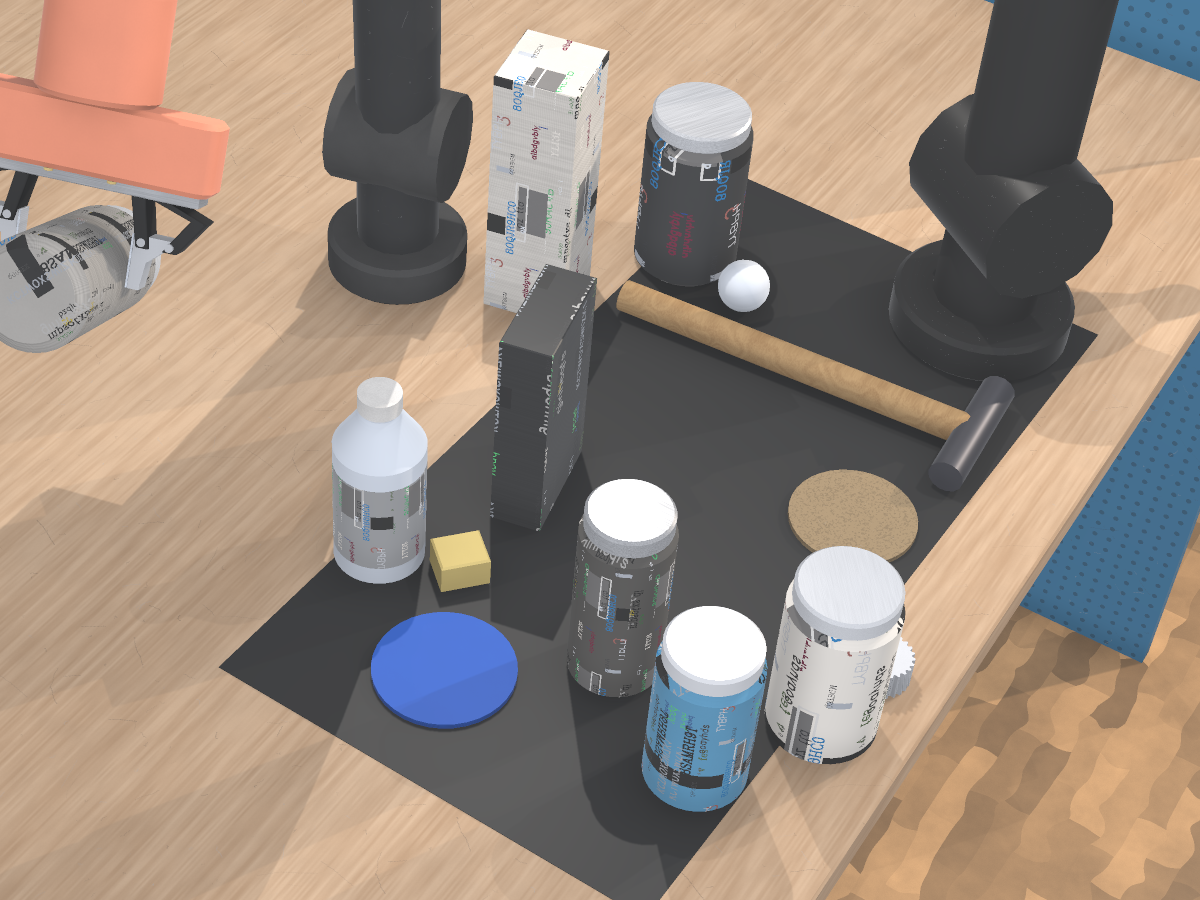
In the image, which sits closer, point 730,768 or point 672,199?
point 730,768

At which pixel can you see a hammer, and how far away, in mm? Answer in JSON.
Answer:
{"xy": [838, 380], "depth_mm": 1707}

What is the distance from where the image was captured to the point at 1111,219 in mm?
1682

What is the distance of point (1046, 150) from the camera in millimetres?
1629

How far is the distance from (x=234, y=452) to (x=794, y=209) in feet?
1.76

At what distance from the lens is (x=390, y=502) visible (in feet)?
4.93

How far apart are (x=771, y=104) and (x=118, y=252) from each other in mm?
927

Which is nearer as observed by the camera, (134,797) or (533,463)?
(134,797)

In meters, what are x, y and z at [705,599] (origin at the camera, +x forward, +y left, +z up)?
(1.566, -0.073, -0.104)

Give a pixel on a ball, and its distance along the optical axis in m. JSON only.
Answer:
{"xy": [744, 285], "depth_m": 1.760}

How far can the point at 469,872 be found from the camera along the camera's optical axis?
1391 mm

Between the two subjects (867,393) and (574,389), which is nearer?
(574,389)

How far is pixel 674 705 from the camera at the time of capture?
136.8 centimetres

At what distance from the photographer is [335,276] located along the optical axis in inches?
69.90

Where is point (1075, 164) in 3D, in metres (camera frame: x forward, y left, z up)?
(1.659, -0.350, 0.210)

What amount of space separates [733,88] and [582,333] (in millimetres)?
533

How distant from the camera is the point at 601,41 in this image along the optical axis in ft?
6.71

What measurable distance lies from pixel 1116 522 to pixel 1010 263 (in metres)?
0.83

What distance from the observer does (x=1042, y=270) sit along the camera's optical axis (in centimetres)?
169.0
